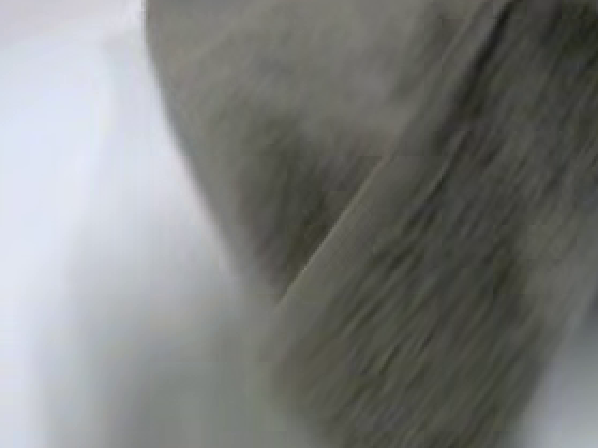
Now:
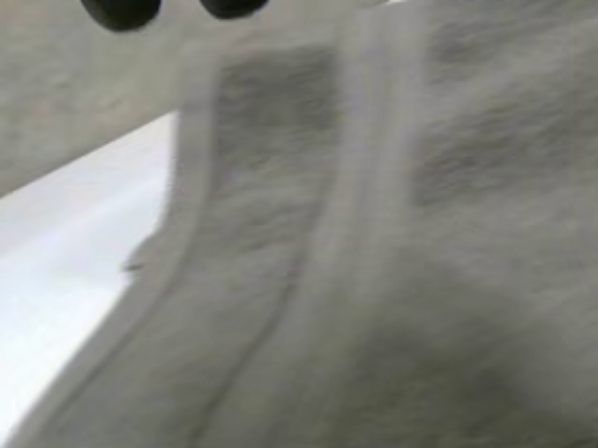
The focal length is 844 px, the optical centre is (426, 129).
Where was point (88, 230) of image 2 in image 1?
[33, 56]
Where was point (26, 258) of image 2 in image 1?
out of view
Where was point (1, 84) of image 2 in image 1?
out of view
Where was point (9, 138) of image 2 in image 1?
out of view
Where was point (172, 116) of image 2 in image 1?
out of view
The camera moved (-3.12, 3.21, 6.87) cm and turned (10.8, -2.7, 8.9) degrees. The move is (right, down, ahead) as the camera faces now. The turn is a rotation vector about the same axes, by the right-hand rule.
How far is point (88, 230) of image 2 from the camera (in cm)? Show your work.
In image 1: (33, 56)
Lens distortion: small
Without the rotation = (33, 56) rotated by (-10.8, 2.7, -8.9) degrees = (83, 273)
Parallax in y = 273 - 230 = 43 px
Pixels from centre = 273 - 129 = 144 px
Depth = (focal length × move down - pixels from centre × move ahead) / parallax = (844 × 3.21 - 144 × 6.87) / 43 = (2709.24 - 989.28) / 43 = 1719.96 / 43 = 40.0 cm
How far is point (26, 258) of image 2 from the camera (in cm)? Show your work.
In image 1: out of view, so can't triangulate
Depth by eye ≈ 39.7 cm
